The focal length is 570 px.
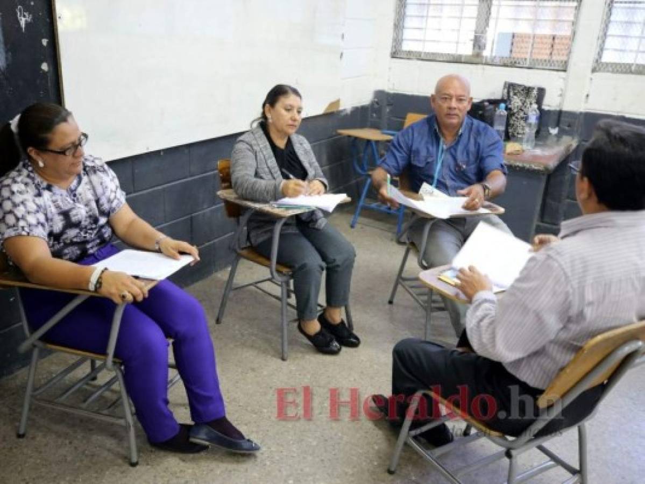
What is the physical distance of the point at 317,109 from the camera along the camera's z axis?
3918mm

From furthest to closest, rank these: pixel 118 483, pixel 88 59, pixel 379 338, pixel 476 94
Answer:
1. pixel 476 94
2. pixel 379 338
3. pixel 88 59
4. pixel 118 483

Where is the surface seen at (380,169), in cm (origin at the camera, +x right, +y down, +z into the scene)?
(28, -36, 281)

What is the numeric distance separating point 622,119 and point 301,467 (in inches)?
128

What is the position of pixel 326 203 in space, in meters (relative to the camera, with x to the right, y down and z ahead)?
(0.02, -0.16, 2.35)

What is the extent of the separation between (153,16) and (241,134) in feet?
2.87

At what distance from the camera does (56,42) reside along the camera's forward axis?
208 cm

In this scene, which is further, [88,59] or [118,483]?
[88,59]

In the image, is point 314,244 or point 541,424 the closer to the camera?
point 541,424

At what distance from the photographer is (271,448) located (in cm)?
196

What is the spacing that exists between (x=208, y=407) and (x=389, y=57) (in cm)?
349

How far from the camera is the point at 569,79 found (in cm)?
392

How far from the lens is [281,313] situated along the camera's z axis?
2680mm

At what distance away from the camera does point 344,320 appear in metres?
2.90

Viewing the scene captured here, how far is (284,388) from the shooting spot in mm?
2295

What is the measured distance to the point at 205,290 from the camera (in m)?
3.10

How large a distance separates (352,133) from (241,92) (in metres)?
1.26

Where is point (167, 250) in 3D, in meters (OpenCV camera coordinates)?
(-0.52, 0.03, 1.89)

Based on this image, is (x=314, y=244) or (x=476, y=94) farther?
(x=476, y=94)

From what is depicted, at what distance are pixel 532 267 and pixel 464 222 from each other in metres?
1.43

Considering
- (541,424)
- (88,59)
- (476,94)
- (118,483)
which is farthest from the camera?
(476,94)

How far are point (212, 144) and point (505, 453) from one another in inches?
84.1

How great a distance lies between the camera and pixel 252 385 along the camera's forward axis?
2.30m
